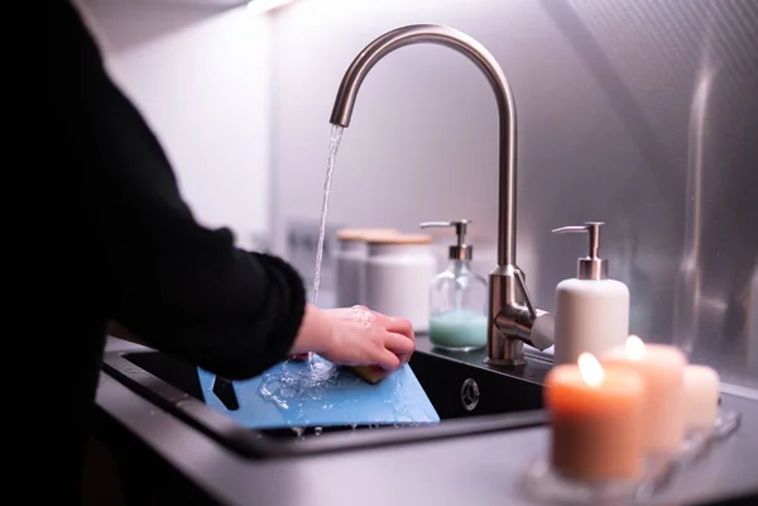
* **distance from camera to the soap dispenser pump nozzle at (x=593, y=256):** 1.49 meters
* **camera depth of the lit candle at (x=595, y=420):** 1.06 meters
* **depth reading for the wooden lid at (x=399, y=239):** 1.89 meters
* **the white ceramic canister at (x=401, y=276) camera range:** 1.89 meters
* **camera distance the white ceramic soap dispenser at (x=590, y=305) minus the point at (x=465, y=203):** -0.51 meters
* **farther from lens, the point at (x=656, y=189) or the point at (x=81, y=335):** the point at (x=656, y=189)
